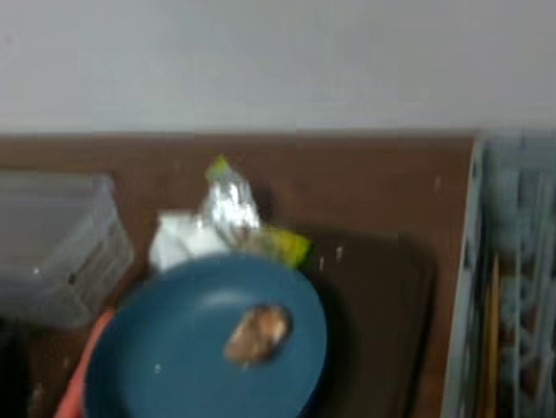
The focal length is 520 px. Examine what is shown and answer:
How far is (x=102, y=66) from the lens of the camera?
74.1 cm

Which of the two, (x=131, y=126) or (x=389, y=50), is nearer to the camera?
(x=389, y=50)

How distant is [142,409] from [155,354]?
0.160ft

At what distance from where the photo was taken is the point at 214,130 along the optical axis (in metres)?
0.76

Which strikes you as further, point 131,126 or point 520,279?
point 131,126

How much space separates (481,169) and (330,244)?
0.17 metres

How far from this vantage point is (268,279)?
1.563ft

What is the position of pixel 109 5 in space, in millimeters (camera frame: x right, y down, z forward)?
(-221, -267, 669)

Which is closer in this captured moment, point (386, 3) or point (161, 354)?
point (161, 354)

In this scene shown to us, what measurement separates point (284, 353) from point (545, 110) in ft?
1.32

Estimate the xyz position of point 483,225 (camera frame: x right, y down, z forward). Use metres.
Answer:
(0.177, 0.014, 0.440)

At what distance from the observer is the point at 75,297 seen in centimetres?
50.9

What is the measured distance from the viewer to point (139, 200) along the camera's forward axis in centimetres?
67.9

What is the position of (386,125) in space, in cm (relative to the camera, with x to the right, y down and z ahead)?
(13.9, -10.7, 65.5)

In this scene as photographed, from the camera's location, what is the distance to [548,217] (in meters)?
0.48

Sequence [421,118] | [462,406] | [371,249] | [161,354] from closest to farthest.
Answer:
[462,406] → [161,354] → [371,249] → [421,118]

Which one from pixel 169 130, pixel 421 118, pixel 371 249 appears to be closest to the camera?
pixel 371 249

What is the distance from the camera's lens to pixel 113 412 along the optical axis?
42.6 cm

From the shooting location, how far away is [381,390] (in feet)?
1.34

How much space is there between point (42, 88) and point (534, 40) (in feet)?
2.30

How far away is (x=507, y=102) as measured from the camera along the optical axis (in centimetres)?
58.4

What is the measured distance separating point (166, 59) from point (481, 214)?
1.539ft

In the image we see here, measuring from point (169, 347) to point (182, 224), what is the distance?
0.14m
